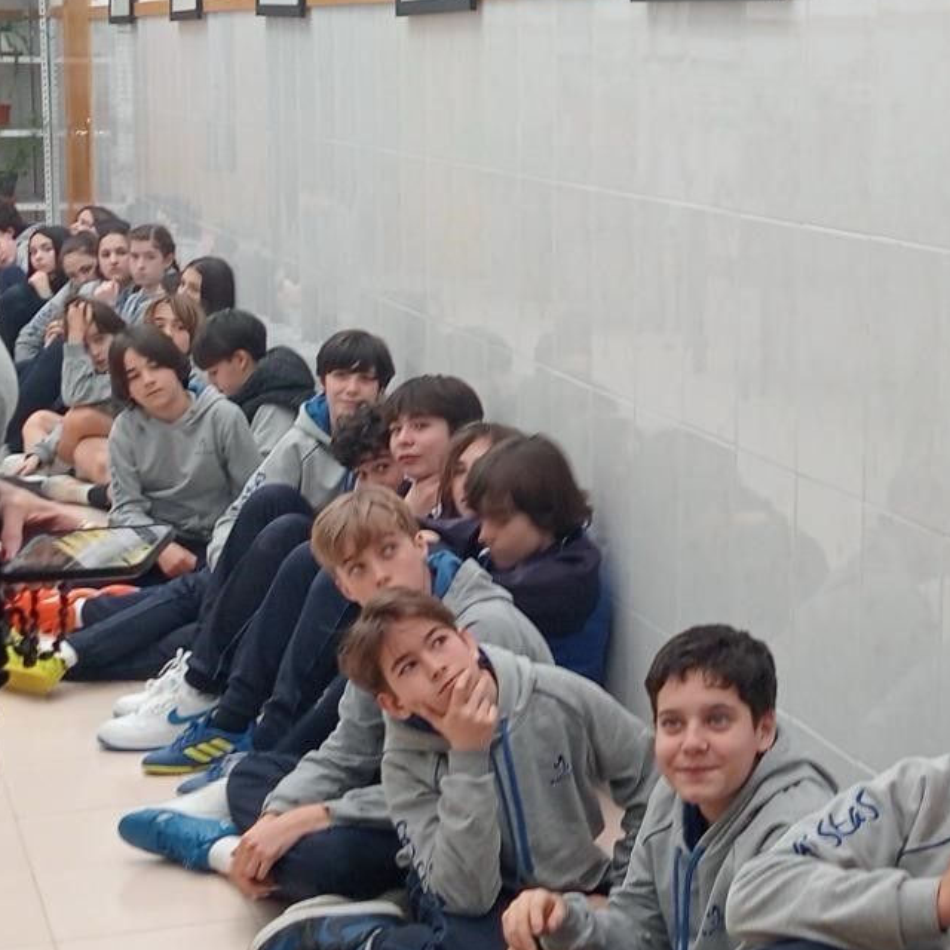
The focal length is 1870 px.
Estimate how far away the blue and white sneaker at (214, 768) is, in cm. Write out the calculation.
Opposite edges: (180, 795), (248, 740)
Real size parallel to the image plane ≈ 20.0 cm
Size in the image = sqrt((248 - 180)^2 + (795 - 740)^2) = 87 px
Distance = focal length * real size / size in the image = 1870 * 20.0 / 87 = 429.9 cm
